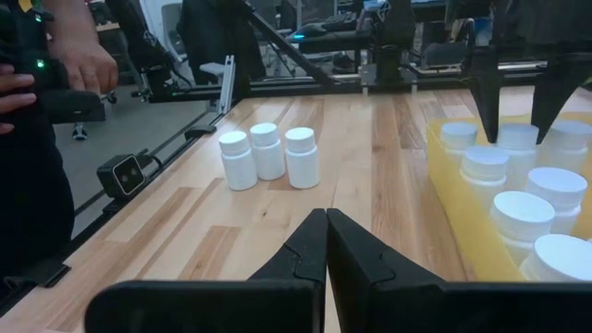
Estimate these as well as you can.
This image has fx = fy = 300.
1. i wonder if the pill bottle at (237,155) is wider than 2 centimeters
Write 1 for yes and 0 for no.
1
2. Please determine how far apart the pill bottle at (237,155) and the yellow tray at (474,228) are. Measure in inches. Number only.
10.4
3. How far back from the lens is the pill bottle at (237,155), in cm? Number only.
37.5
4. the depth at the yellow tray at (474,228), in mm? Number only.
237
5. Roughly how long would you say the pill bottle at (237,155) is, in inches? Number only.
3.0
